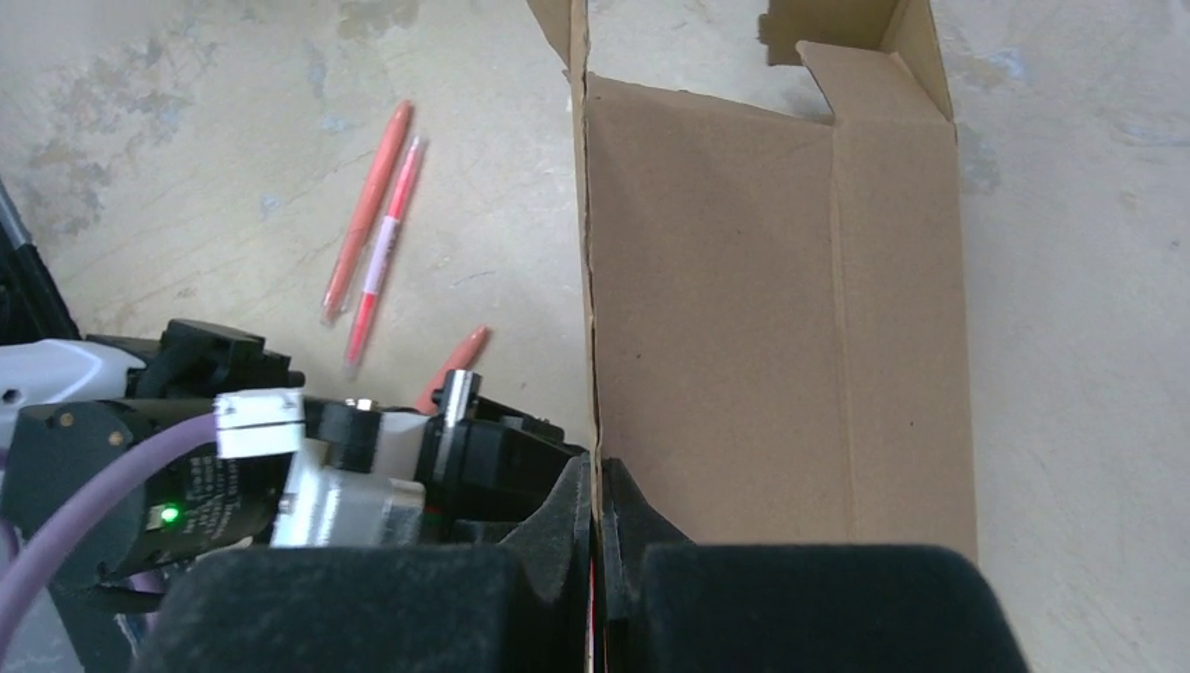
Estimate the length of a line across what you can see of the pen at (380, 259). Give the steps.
Real size ≈ 15.3 cm
Endpoints: (346, 372), (418, 136)
Size in pixels = √((418 - 346)² + (372 - 136)²) = 247 px
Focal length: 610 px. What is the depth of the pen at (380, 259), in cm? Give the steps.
Depth = focal length × real size / size in pixels = 610 × 15.3 / 247 = 37.8 cm
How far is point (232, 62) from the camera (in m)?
0.42
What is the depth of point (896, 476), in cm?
24.5
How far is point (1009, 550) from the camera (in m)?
0.29
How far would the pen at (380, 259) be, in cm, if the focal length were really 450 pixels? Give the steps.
Depth = focal length × real size / size in pixels = 450 × 15.3 / 247 = 27.9 cm
